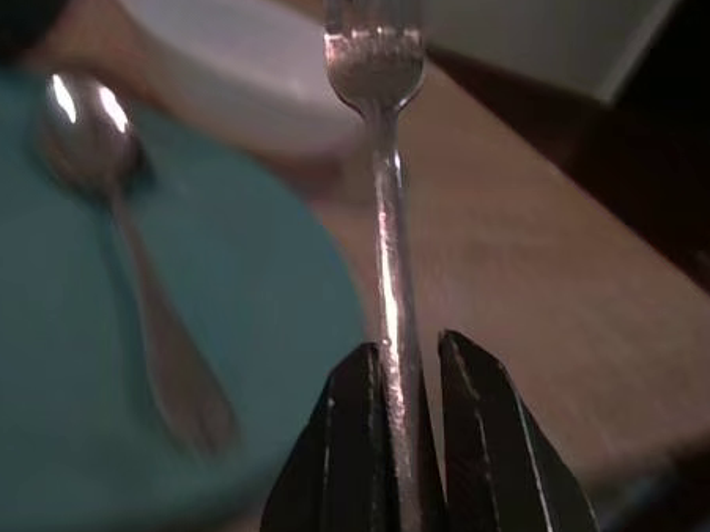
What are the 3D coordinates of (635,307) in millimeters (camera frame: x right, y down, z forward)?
(175, 26, 400)

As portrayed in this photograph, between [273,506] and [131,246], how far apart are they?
17.3cm

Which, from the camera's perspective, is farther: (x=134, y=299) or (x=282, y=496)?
(x=134, y=299)

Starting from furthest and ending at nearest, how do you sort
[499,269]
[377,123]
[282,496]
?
[499,269]
[377,123]
[282,496]

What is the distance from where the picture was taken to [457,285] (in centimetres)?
32.4

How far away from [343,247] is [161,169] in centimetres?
8.9

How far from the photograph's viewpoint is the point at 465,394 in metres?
0.084

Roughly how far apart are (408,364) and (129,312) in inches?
5.28

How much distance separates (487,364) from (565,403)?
0.208 meters

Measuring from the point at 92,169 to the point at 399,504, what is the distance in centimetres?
20.3

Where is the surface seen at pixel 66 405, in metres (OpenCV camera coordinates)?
(-0.075, 0.036, 0.166)

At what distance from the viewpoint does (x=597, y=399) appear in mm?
294

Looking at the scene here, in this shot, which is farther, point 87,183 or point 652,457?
point 652,457

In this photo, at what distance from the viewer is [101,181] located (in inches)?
9.39

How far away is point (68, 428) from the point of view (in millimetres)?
160

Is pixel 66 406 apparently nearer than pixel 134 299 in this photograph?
Yes

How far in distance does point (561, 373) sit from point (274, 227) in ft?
0.491

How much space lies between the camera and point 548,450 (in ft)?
0.249

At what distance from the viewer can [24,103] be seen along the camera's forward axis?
0.253 metres

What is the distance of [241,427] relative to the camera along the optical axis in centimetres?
17.5

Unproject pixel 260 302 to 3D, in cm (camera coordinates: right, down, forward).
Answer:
(-3.3, 1.3, 22.7)

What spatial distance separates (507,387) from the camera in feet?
0.280

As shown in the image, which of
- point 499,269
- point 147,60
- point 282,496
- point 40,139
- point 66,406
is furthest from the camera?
point 499,269
